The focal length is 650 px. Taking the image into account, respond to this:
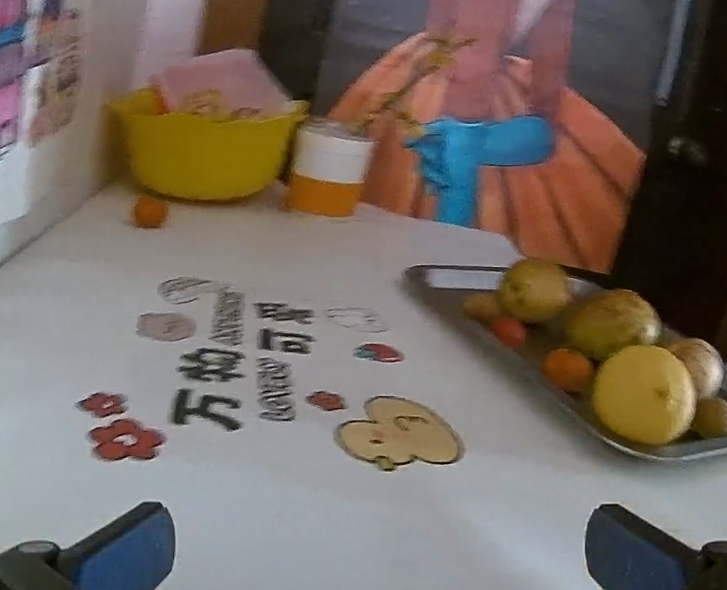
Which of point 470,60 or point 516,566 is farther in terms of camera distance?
point 470,60

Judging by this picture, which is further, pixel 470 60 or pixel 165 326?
pixel 470 60

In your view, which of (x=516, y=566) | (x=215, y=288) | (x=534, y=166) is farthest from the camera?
(x=534, y=166)

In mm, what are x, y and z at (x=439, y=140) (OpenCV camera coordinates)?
(123, -255, 1035)

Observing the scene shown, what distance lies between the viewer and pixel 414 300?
0.494 metres

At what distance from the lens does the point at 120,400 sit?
0.889ft

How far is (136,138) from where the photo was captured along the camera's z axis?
0.609m

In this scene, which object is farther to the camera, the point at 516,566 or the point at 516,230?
the point at 516,230

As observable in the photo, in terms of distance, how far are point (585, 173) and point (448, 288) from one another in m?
0.664

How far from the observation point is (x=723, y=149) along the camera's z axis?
1.025 metres

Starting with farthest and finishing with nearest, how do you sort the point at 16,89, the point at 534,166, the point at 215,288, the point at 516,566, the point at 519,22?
the point at 534,166 → the point at 519,22 → the point at 215,288 → the point at 16,89 → the point at 516,566

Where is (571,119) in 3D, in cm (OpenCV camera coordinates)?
(35.6, -30.9, 104.9)

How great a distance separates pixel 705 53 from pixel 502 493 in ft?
3.635

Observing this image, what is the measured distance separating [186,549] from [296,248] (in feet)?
1.304

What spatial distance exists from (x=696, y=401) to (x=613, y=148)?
2.735 feet

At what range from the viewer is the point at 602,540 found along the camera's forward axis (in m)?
0.124

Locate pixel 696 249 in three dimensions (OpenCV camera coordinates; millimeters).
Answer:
(611, -94, 1076)

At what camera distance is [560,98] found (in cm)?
103.4

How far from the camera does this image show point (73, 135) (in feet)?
1.676

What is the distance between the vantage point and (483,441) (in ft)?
0.994

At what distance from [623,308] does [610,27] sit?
79.3cm

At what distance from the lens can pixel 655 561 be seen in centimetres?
9.9

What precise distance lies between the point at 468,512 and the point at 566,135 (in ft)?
3.093
